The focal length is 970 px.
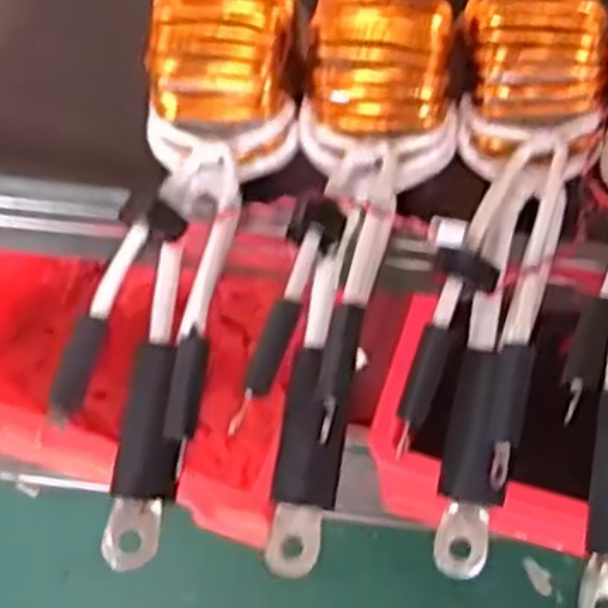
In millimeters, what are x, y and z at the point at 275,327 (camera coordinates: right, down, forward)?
(-10, 9, 392)

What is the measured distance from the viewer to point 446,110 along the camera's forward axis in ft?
1.385

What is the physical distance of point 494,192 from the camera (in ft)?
1.361

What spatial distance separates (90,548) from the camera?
1.413 meters

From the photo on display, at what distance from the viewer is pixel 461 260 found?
0.398m

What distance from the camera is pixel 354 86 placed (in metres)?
0.440

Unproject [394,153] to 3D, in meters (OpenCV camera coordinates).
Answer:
(0.040, -0.066, 0.415)

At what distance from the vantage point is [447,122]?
42.4cm

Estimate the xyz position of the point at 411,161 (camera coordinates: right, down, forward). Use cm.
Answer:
(4.8, -6.3, 42.3)

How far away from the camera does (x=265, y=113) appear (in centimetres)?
43.0

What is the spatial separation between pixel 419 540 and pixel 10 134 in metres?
0.887

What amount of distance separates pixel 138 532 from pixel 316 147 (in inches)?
7.32

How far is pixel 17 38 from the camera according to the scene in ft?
2.056

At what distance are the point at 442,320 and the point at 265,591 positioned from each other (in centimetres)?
104.4

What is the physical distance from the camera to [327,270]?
418 millimetres
